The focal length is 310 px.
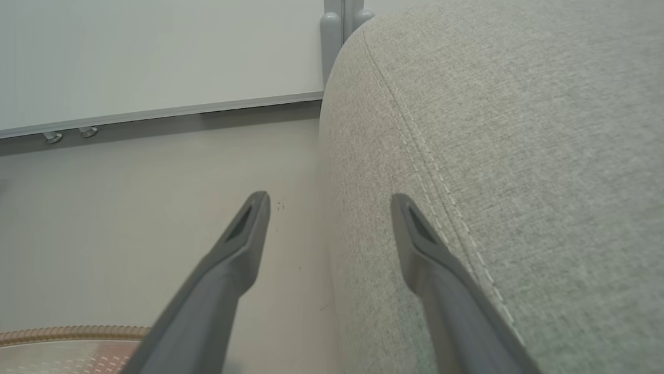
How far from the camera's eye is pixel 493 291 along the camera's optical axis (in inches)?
4.08

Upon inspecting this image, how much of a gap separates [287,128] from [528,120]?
1.963 ft

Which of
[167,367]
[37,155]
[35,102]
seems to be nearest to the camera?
[167,367]

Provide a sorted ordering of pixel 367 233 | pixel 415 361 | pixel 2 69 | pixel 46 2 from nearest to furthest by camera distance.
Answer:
1. pixel 415 361
2. pixel 367 233
3. pixel 46 2
4. pixel 2 69

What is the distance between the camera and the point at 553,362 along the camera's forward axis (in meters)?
0.09

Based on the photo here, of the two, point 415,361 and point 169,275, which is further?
point 169,275

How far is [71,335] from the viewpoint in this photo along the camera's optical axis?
0.26 metres

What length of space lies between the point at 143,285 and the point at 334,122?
1.326 feet

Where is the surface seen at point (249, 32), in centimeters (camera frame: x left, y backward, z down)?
(15.5, -55.1, -29.0)

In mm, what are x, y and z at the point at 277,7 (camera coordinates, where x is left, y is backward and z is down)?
(98, -529, -323)

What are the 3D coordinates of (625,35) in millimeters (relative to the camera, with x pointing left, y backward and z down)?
(-161, -163, -83)

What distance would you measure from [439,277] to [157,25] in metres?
0.64

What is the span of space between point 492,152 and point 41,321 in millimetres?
605

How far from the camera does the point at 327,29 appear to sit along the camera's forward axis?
56.1 centimetres

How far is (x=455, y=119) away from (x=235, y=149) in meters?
0.57

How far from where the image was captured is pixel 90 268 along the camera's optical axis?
468 millimetres

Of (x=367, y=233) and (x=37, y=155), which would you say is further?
(x=37, y=155)

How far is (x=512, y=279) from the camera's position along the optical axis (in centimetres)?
10.3

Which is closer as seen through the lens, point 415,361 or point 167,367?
point 167,367

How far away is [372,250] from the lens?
0.15 metres

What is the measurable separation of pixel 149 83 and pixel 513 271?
0.69 metres

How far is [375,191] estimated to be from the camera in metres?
0.17

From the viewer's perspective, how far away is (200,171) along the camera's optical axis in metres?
0.61
